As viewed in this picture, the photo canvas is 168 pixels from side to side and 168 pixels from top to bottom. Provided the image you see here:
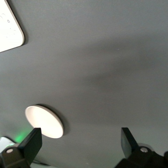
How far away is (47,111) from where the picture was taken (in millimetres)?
558

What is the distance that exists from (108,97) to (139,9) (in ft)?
0.81

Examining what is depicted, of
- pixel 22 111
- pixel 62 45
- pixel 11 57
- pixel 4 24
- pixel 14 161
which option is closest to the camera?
pixel 14 161

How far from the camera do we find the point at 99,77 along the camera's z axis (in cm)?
38.9

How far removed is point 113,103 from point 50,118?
0.32 meters

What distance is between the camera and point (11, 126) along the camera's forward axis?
0.86m

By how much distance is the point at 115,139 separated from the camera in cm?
51.0

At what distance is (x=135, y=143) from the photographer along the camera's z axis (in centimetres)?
11.5

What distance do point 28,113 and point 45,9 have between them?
1.518 ft

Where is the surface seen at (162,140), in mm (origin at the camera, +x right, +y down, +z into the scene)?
(251, 180, 420)

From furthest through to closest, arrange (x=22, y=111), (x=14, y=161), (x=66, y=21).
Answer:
(x=22, y=111), (x=66, y=21), (x=14, y=161)

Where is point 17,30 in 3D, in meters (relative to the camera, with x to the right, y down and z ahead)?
(-0.204, -0.165, 0.418)

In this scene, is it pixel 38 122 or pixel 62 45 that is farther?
pixel 38 122

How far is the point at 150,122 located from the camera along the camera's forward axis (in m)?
0.40

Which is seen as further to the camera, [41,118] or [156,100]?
[41,118]

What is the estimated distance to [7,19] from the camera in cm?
41.3

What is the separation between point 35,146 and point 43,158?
37.74 inches

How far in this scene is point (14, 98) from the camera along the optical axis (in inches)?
25.77

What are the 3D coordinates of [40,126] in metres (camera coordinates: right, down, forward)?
(-0.217, 0.211, 0.673)

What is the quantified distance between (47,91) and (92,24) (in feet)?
1.00

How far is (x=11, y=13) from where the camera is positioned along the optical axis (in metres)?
0.39

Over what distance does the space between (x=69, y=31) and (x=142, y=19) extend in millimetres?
177

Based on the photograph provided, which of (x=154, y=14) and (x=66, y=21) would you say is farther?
(x=66, y=21)
